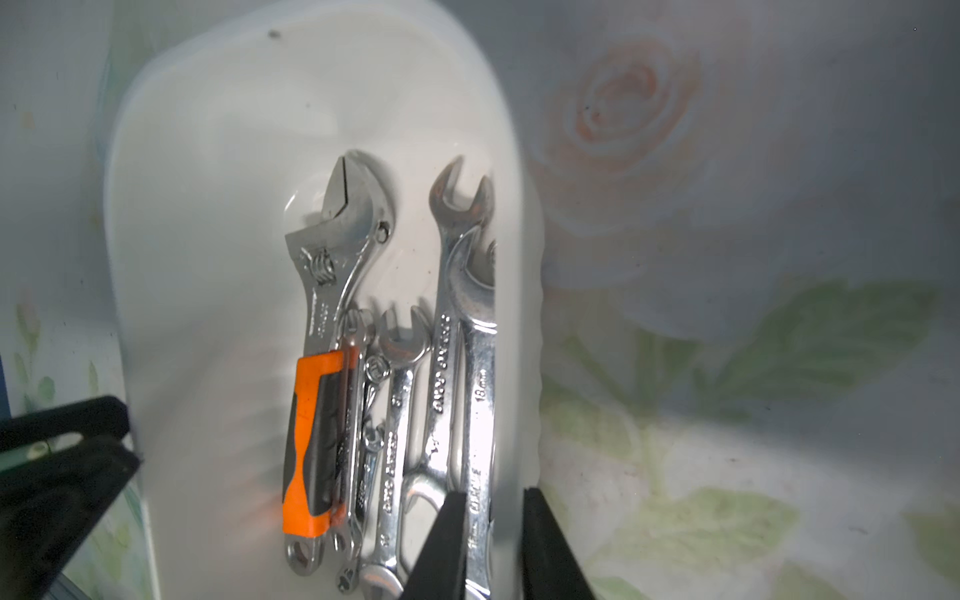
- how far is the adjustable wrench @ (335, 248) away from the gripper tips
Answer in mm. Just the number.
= 125
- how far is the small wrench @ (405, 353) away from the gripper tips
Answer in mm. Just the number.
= 76
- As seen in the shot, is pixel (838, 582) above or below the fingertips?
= below
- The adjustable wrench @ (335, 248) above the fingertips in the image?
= yes
